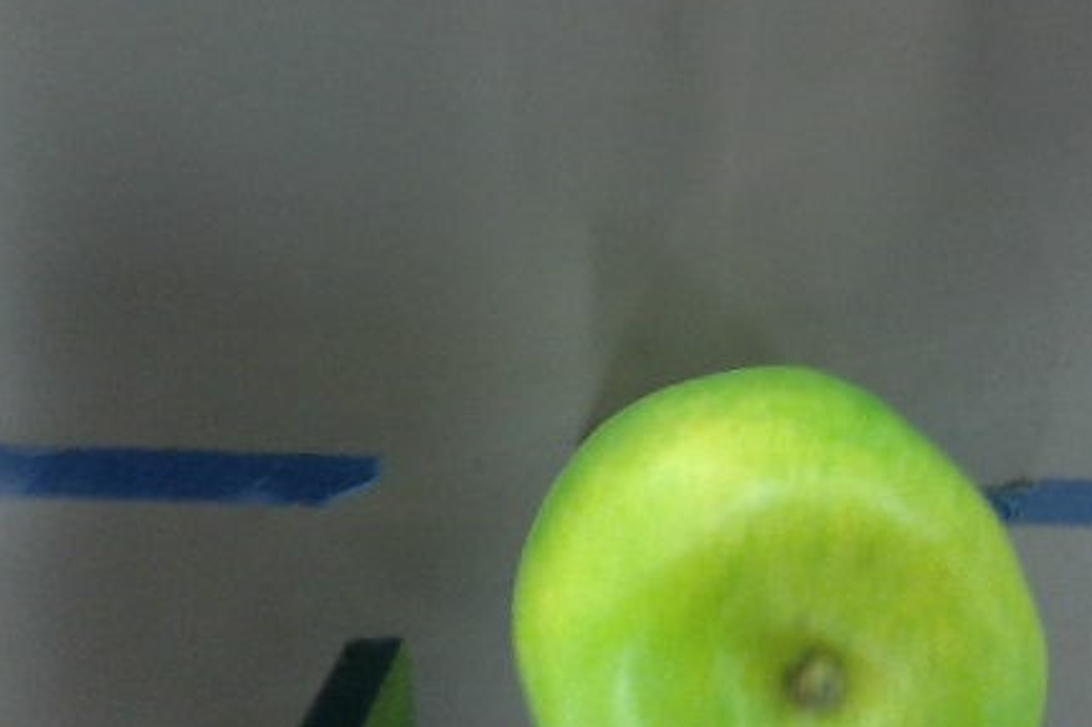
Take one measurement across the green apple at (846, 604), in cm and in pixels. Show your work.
Actual span ≈ 8.2 cm
Endpoints: (515, 604), (1032, 604)
Span in the image = 1032 − 515 = 517 px
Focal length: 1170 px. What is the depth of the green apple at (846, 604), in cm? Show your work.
Depth = focal length × actual span / span in the image = 1170 × 8.2 / 517 = 18.6 cm
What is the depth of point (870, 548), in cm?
17.1
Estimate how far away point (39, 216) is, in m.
0.201
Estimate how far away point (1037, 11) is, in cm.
21.5
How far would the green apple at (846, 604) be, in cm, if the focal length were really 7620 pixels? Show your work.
Depth = focal length × actual span / span in the image = 7620 × 8.2 / 517 = 120.9 cm
